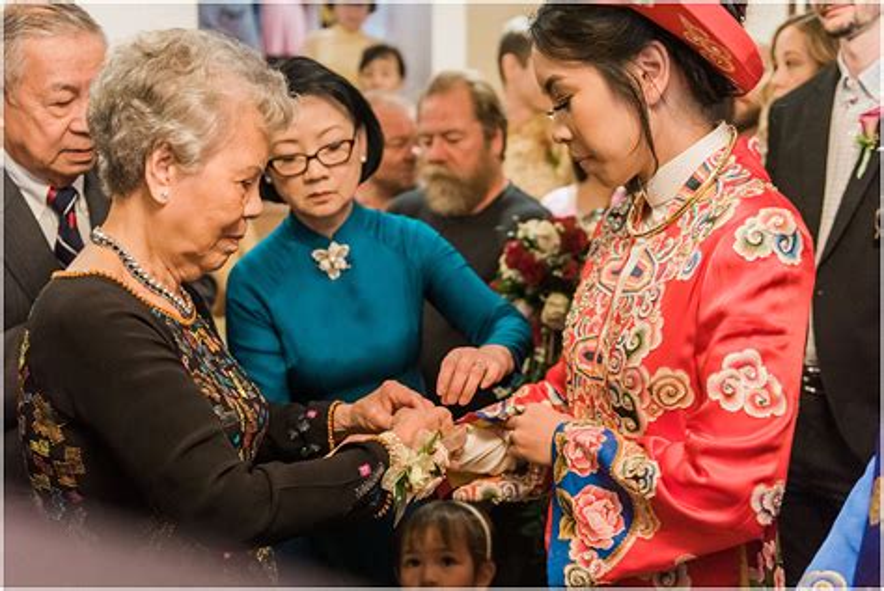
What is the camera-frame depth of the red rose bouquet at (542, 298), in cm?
299.2
